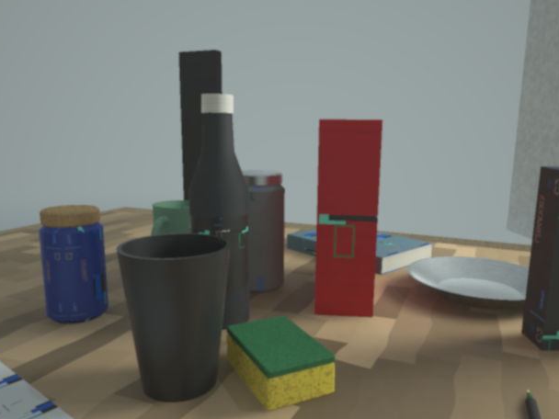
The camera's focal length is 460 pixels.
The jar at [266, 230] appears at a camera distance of 55.2 cm.
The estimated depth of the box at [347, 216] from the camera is 47.9 cm.
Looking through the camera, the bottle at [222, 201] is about 44.2 cm away.
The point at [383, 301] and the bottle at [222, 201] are 23.5 cm apart.
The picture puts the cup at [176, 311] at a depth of 31.8 cm.
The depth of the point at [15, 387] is 35.9 cm.
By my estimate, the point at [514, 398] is 34.0 cm from the camera.
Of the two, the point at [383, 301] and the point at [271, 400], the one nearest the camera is the point at [271, 400].
